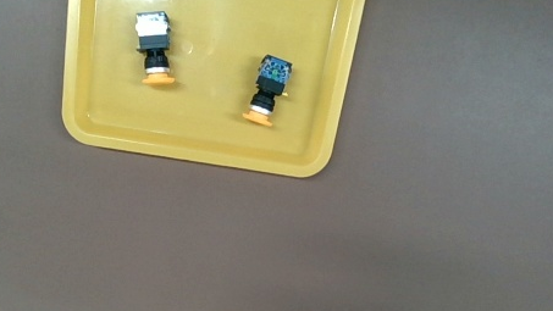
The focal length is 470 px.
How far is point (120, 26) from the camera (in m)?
0.568
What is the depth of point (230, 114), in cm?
59.7
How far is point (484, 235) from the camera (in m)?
0.637
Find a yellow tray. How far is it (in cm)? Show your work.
Pixel: (315, 6)
Edges: (66, 21), (351, 64)
Apparent span = √((351 - 66)² + (64 - 21)²) = 288 px
True span ≈ 33.6 cm
Distance from the camera = focal length · true span / apparent span = 470 · 33.6 / 288 = 54.8 cm
